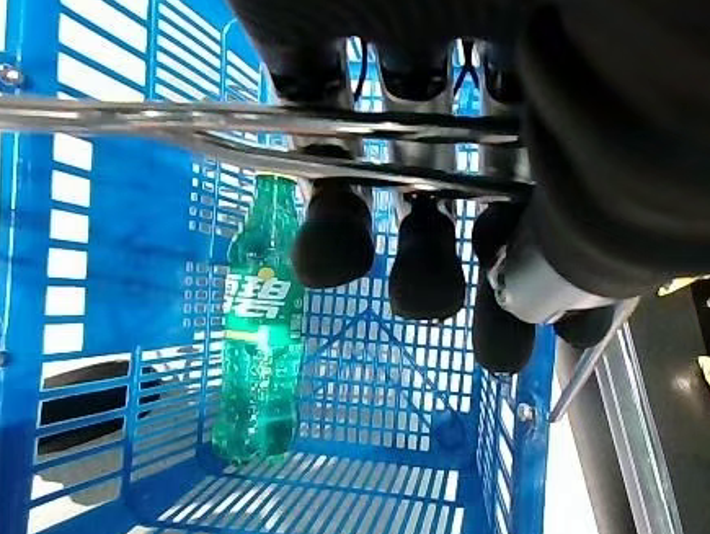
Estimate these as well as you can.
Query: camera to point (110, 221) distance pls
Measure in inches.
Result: 12.9 inches
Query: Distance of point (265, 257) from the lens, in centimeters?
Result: 39.3 centimeters
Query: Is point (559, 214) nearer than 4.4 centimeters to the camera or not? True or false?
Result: false
